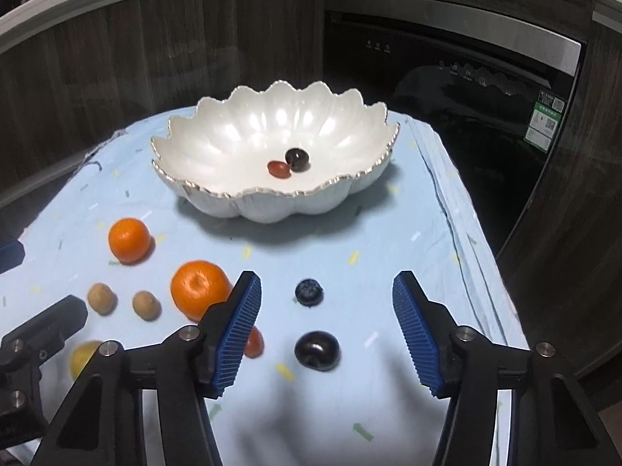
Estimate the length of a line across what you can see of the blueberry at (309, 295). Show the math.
True size ≈ 2.2 cm
Edges: (302, 280), (315, 306)
Size in the image = √((315 - 302)² + (306 - 280)²) = 29 px
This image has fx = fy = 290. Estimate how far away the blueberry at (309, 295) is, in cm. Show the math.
Depth = focal length · true size / size in the image = 290 · 2.2 / 29 = 22.0 cm
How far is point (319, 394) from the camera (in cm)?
15.7
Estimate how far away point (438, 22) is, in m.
0.404
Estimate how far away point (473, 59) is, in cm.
38.7
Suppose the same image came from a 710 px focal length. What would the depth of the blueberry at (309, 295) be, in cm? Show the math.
Depth = focal length · true size / size in the image = 710 · 2.2 / 29 = 53.9 cm
